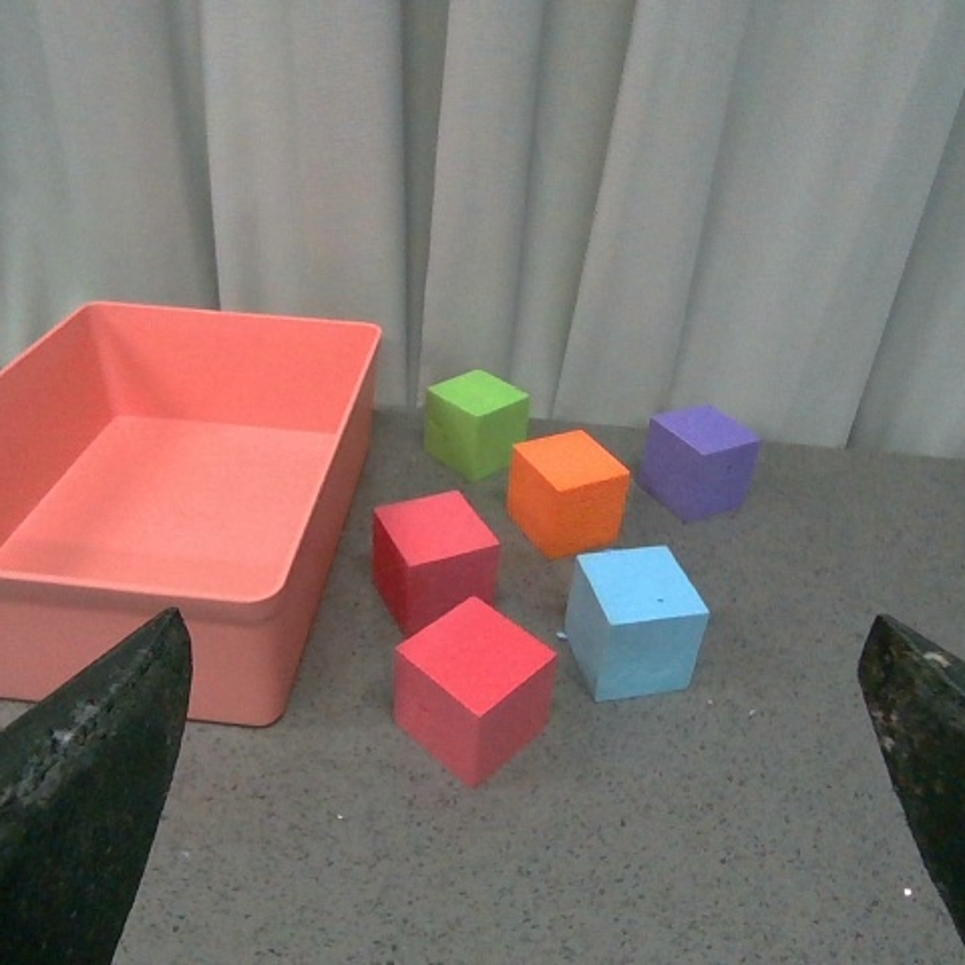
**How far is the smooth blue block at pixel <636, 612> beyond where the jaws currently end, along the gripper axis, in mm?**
264 millimetres

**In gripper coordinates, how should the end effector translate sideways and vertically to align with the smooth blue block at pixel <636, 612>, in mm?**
94 millimetres to the right, 204 millimetres down

